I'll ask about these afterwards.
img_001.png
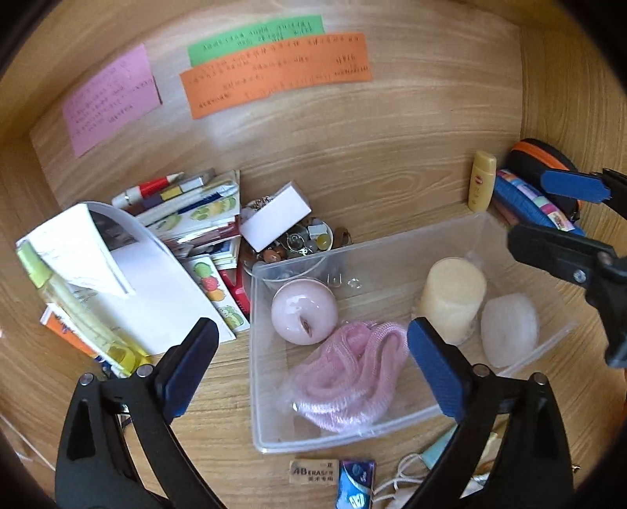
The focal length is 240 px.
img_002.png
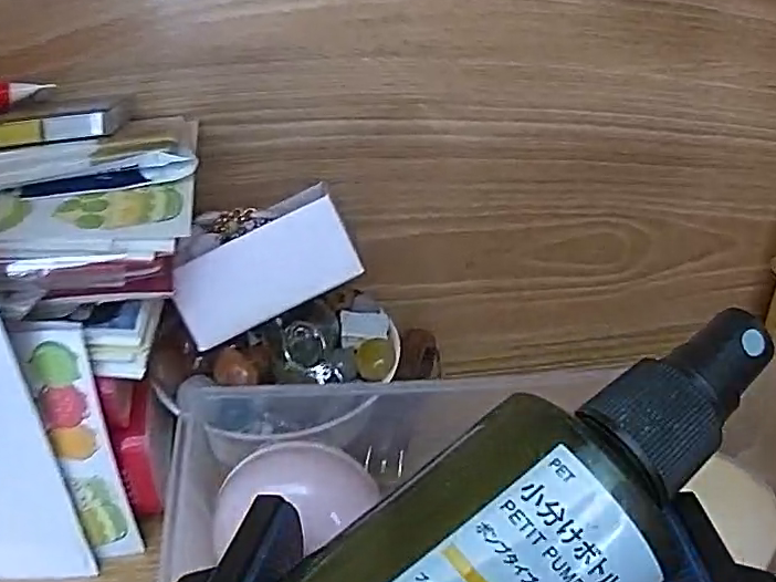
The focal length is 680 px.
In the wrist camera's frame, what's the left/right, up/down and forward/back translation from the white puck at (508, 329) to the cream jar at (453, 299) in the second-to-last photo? left: 4.6 centimetres; up: 2.5 centimetres; forward: 2.6 centimetres
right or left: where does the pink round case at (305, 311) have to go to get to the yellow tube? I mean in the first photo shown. right
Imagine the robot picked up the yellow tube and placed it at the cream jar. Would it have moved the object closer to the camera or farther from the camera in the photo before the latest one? closer
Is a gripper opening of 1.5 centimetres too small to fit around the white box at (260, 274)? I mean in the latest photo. yes
